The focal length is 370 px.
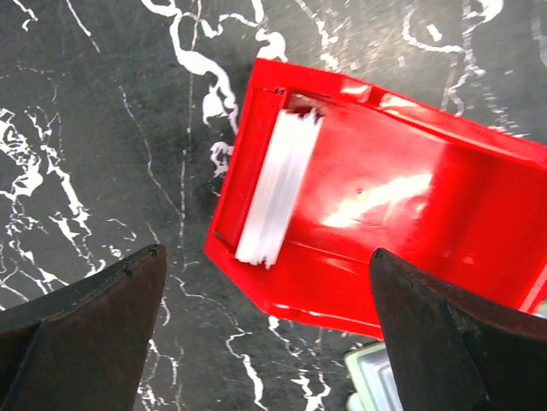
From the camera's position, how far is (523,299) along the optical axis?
0.642ft

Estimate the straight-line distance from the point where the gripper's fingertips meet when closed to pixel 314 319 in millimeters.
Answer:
63

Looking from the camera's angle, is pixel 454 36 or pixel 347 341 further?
pixel 347 341

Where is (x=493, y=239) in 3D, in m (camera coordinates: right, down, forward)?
(0.136, 0.021, 0.228)

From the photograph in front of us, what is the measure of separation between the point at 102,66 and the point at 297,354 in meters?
0.248

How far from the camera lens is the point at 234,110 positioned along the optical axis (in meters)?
0.235

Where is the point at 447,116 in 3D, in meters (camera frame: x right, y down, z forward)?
(0.076, -0.039, 0.162)

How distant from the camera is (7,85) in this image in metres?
0.229

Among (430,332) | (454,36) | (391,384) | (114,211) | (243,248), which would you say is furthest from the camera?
(391,384)

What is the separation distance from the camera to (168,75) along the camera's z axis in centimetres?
22.8

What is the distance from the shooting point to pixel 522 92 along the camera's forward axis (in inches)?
9.21

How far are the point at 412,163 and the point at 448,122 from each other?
86mm

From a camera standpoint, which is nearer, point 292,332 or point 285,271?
point 285,271

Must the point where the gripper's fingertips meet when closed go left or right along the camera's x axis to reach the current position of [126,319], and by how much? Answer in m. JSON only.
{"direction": "left", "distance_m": 0.041}

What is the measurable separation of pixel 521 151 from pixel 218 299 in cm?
21.2

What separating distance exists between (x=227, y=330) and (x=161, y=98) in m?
0.175

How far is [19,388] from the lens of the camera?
0.063 m

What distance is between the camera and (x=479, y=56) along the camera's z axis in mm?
227

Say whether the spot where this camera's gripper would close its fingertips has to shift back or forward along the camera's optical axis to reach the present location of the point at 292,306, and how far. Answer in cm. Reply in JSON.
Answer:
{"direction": "forward", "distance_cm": 4.1}

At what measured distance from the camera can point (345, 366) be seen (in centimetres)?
29.8

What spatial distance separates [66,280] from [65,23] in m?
0.174

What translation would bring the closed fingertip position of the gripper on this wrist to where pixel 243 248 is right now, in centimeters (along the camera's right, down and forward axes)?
(-1.4, 0.4, 5.3)

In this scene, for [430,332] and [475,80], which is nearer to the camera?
[430,332]

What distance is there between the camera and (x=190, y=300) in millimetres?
277

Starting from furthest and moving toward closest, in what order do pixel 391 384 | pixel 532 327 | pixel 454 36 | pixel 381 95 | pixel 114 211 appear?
pixel 391 384 > pixel 114 211 > pixel 454 36 > pixel 381 95 > pixel 532 327

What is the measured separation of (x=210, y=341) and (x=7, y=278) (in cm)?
15.8

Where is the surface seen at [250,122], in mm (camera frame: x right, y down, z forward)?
(-12, -45, 201)
